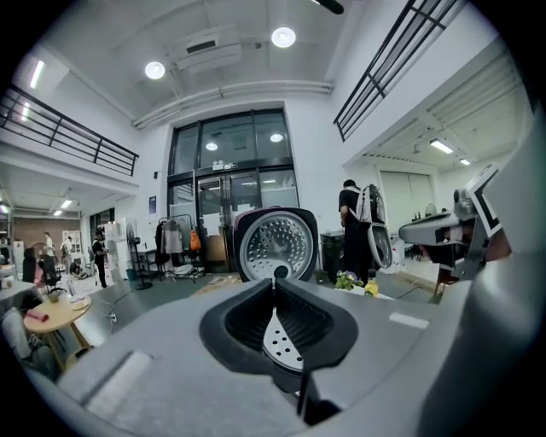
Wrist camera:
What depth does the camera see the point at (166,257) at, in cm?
About 260 cm.
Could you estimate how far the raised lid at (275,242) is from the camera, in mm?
About 354 mm.
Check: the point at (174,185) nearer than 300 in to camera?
Yes.
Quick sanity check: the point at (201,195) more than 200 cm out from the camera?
Yes.
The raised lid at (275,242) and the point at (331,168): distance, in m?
About 3.03 m.
